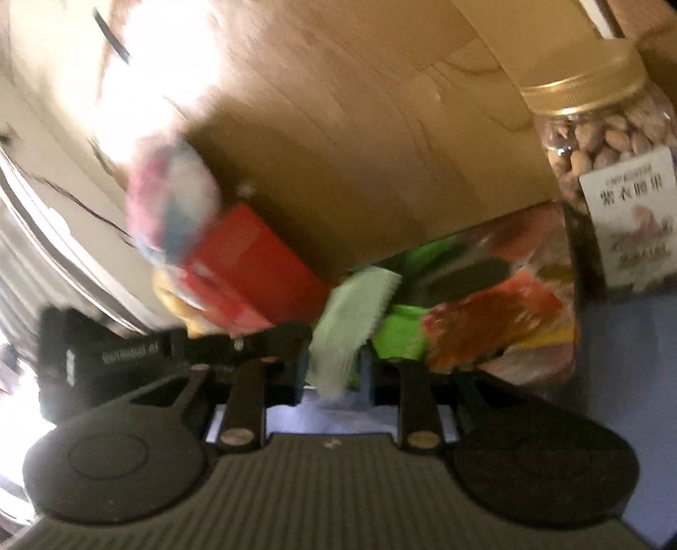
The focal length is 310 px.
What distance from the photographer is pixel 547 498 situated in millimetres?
32

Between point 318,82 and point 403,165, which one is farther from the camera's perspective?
point 403,165

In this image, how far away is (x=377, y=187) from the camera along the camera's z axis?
0.318 m

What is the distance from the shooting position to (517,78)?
0.170 m

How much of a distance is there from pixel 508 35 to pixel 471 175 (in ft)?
0.443

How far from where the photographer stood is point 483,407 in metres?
0.063

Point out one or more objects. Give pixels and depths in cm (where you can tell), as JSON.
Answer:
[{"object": "blurred pink-white packet", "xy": [174, 199], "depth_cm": 32.4}, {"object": "blue cloth", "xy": [626, 339]}, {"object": "clear tub", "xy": [508, 224]}, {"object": "red box", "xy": [254, 262], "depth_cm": 37.7}]

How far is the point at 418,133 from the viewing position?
249 mm

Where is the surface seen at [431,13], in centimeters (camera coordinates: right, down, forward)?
(7.2, -18.2, 15.9)

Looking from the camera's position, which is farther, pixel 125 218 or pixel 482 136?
pixel 125 218

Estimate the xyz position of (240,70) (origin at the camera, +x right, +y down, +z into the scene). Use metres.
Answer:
(-0.090, -0.201, 0.261)

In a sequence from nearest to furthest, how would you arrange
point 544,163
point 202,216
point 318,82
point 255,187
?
point 544,163
point 318,82
point 202,216
point 255,187

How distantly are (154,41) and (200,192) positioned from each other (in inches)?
8.15

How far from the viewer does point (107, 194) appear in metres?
0.639

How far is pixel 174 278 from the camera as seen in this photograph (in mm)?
355

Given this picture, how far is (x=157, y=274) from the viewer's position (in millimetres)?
531

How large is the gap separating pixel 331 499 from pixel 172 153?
387 mm

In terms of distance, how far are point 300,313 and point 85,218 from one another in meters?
0.635
